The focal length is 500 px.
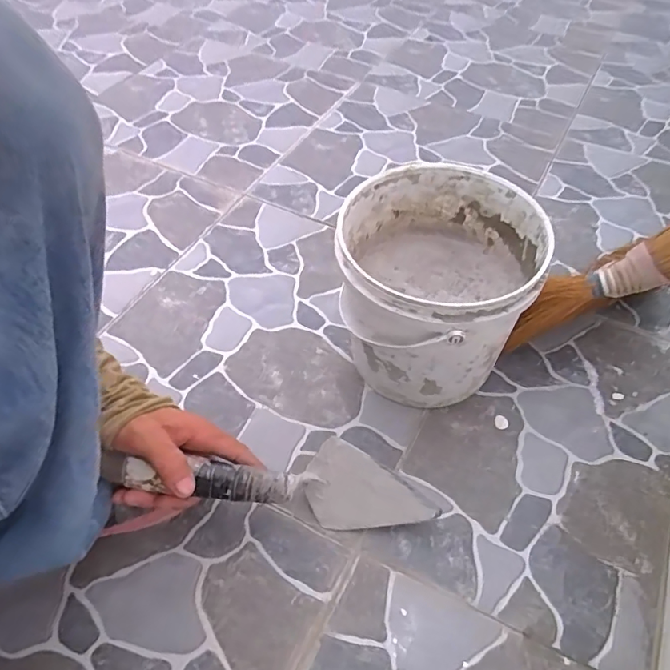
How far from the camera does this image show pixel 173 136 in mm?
936

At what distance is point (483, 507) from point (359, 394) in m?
0.185

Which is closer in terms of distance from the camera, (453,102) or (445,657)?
(445,657)

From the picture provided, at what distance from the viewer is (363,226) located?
0.550 metres

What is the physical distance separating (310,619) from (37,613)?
242 millimetres

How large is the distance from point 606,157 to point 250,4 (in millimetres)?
903

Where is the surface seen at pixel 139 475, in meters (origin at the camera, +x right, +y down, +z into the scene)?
(-0.165, 0.120, 0.430)

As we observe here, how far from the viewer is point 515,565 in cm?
45.4

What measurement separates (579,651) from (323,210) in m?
0.645

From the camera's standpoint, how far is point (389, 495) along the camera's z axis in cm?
46.9

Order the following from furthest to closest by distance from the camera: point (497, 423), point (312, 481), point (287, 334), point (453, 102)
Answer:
point (453, 102), point (287, 334), point (497, 423), point (312, 481)

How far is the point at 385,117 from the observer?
942 mm

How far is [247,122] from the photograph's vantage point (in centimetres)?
96.5

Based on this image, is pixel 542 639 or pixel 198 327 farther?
pixel 198 327

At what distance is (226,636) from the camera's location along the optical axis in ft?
1.396

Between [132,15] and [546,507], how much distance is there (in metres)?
1.453

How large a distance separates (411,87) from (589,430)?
0.795 metres

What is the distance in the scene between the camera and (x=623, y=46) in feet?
3.820

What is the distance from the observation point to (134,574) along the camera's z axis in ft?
1.513

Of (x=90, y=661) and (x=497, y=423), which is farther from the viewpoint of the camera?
(x=497, y=423)

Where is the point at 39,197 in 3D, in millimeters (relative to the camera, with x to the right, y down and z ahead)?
(-113, -52, 206)

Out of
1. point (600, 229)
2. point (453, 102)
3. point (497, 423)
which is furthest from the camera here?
point (453, 102)

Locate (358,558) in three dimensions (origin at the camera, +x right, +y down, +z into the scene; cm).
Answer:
(2.2, 21.3, 46.4)
